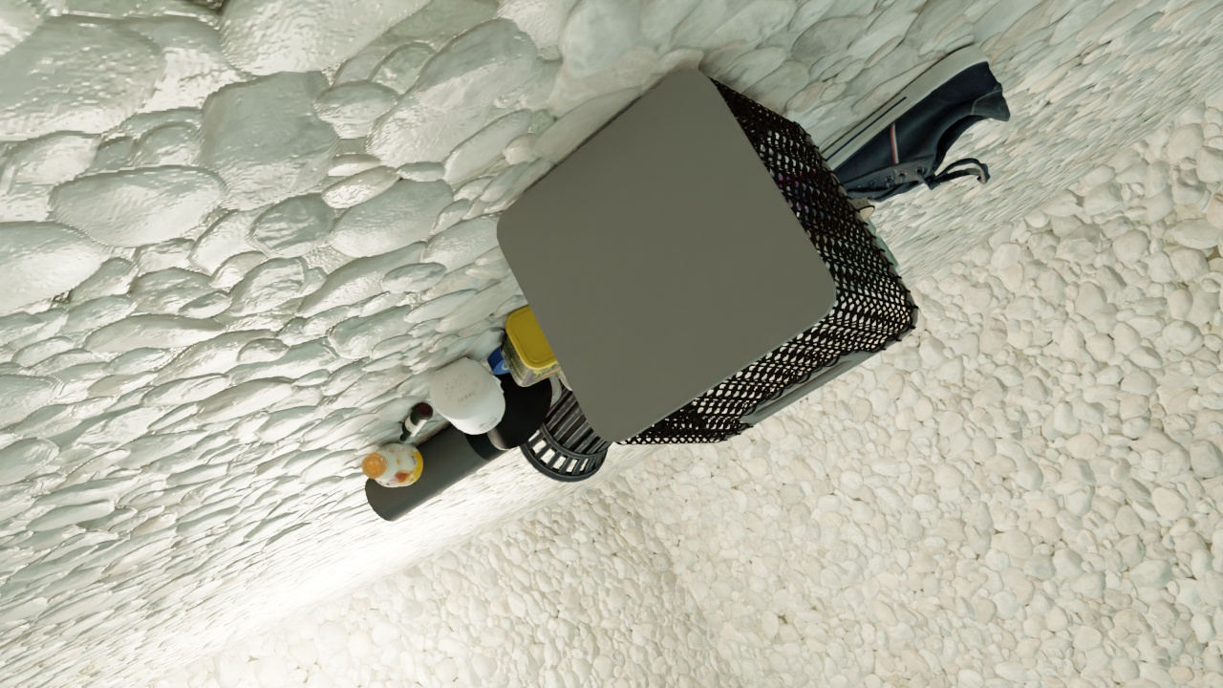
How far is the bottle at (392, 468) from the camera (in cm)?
125.2
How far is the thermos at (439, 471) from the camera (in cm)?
136.4
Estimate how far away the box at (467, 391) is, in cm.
111.1
